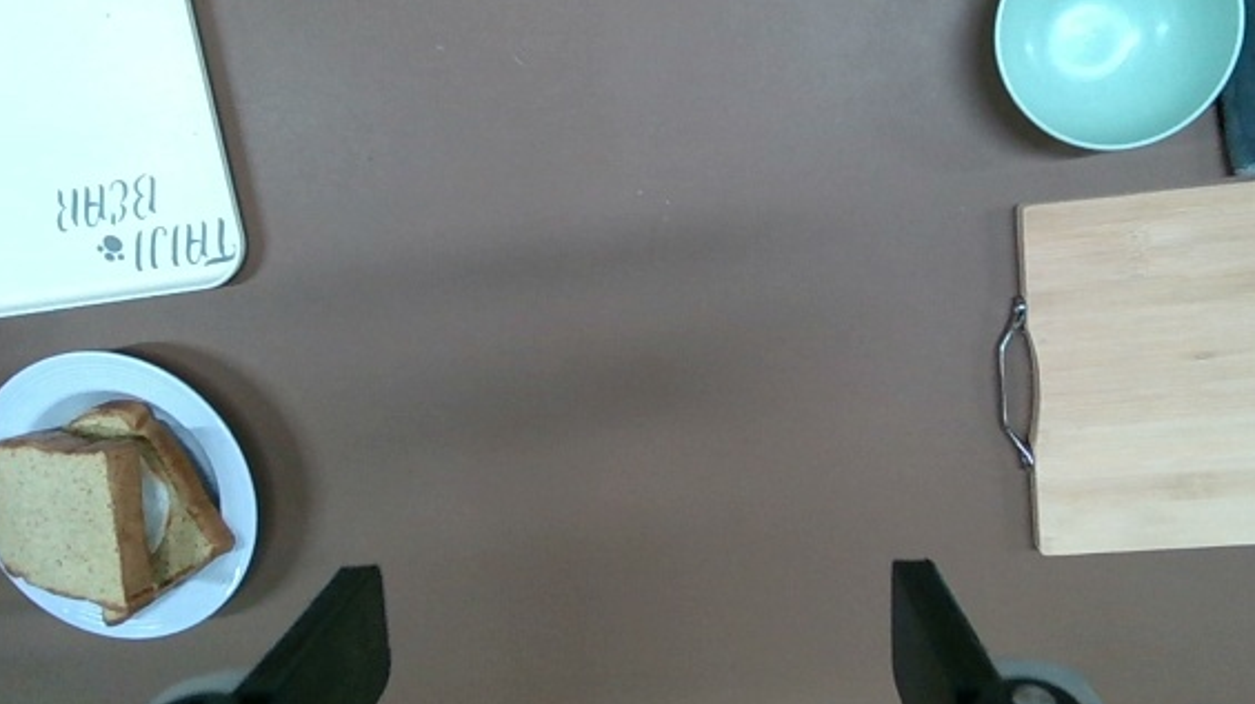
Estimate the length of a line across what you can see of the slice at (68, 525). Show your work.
True size ≈ 11.4 cm
Edges: (61, 432), (74, 596)
Apparent size = √((74 - 61)² + (596 - 432)²) = 165 px
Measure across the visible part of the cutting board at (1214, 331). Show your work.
True size ≈ 23.3 cm
Edges: (1207, 187), (1226, 542)
Apparent size = √((1226 - 1207)² + (542 - 187)²) = 356 px
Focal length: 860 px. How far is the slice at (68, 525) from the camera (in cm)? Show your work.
Depth = focal length × true size / apparent size = 860 × 11.4 / 165 = 59.4 cm
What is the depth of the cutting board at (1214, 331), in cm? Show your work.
Depth = focal length × true size / apparent size = 860 × 23.3 / 356 = 56.3 cm
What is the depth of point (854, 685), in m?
0.61
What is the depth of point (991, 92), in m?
0.54
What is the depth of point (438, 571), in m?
0.63
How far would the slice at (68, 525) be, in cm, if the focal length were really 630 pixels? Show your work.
Depth = focal length × true size / apparent size = 630 × 11.4 / 165 = 43.5 cm
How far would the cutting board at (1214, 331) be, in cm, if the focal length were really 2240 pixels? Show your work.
Depth = focal length × true size / apparent size = 2240 × 23.3 / 356 = 146.6 cm
